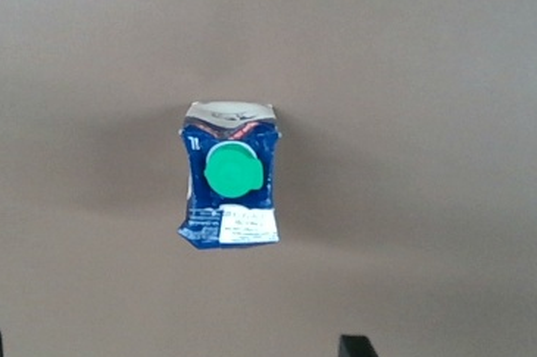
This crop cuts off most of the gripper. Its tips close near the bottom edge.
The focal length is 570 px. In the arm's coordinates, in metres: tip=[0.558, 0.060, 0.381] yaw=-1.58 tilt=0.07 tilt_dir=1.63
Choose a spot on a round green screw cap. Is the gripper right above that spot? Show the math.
Round green screw cap: pixel (234, 169)
Where the gripper would land: (215, 202)
Offset right in the picture ≈ 0.012 m
Offset up in the picture ≈ 0.021 m
Picture right, in the arm's axes = (cos(yaw), sin(yaw)) = (cos(-1.58), sin(-1.58)) = (-0.009, -1.000)
Picture up, in the arm's axes = (-sin(yaw), cos(yaw)) = (1.000, -0.009)
Move = offset right · picture right + offset up · picture up = 0.012 · (-0.009, -1.000) + 0.021 · (1.000, -0.009) = (0.021, -0.012) m
Target = tip + move = (0.558, 0.060) + (0.021, -0.012) = (0.579, 0.048) m
Length of the move = √(0.021² + (-0.012)²) = 0.024 m
Lined up (within 0.02 m)? 0.024 ≥ 0.02, so no
